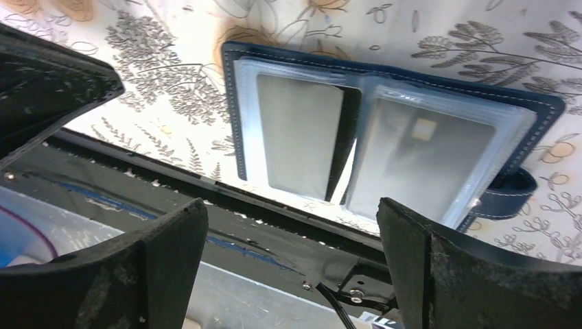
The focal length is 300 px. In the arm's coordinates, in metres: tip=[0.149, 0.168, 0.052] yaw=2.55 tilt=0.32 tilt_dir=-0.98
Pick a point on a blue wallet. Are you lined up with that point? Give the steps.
Blue wallet: at (512, 188)
Going straight down, the gripper lands at: (310, 158)
Error right in the image: about 0.106 m
Error up in the image: about 0.004 m
Image right, in the arm's axes = (cos(yaw), sin(yaw)) = (cos(2.55), sin(2.55)) = (-0.830, 0.558)
Image up, in the arm's axes = (-sin(yaw), cos(yaw)) = (-0.558, -0.830)
Move = error right * image right + error up * image up = 0.106 * (-0.830, 0.558) + 0.004 * (-0.558, -0.830) = (-0.090, 0.056) m
Goal = tip + move = (0.149, 0.168) + (-0.090, 0.056) = (0.059, 0.224) m
Distance to move = sqrt((-0.090)^2 + 0.056^2) = 0.106 m
Lined up (within 0.02 m)? 0.106 >= 0.02, so no
